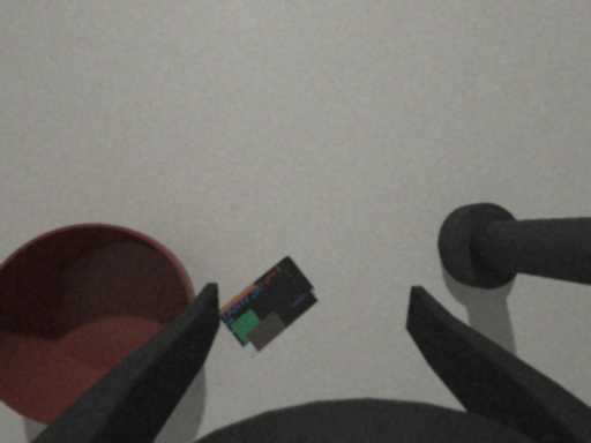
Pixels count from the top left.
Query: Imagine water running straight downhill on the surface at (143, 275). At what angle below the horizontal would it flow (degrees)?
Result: 0 degrees
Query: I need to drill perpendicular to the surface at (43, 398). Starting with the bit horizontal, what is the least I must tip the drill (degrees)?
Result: 6 degrees
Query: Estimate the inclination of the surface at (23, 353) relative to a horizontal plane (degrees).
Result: 77 degrees
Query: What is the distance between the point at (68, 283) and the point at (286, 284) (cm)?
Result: 18.8cm
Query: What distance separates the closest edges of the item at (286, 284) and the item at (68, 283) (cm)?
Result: 2.2cm
